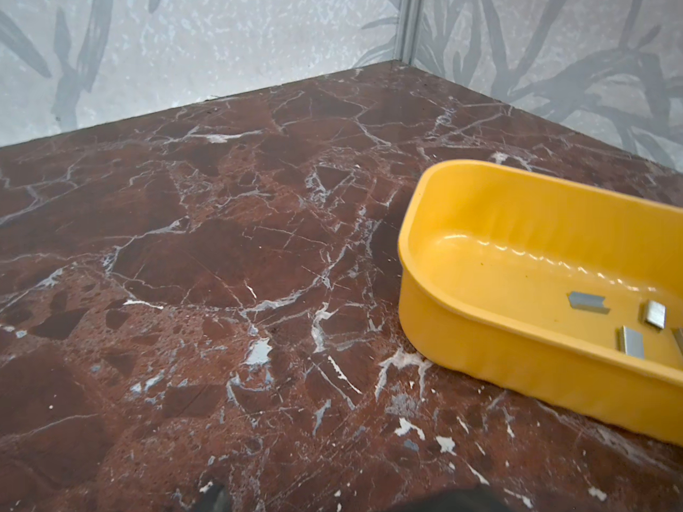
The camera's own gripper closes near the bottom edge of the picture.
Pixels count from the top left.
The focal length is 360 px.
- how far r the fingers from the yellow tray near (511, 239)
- approximately 0.273 m
